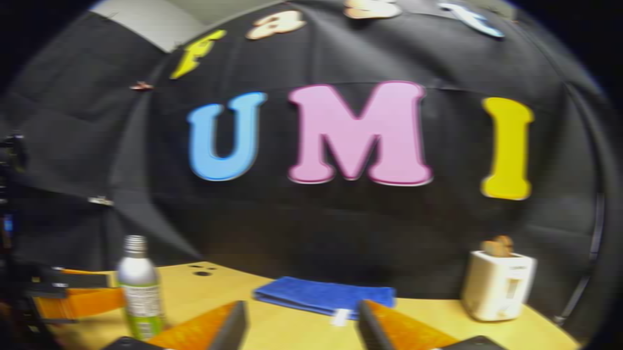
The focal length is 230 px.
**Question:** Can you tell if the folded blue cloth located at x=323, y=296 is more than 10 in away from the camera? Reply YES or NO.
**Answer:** YES

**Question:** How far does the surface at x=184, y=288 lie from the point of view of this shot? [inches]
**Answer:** 18.8 in

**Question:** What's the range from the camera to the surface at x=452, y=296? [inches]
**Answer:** 17.3 in

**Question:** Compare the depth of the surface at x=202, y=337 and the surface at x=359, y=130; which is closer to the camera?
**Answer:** the surface at x=202, y=337

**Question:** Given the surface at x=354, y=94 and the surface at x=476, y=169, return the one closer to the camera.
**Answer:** the surface at x=476, y=169

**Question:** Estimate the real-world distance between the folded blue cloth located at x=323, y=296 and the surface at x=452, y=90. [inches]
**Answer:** 28.6 in

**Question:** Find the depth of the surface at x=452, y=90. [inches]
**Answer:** 19.3 in

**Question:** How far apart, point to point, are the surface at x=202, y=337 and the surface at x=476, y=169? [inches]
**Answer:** 24.2 in

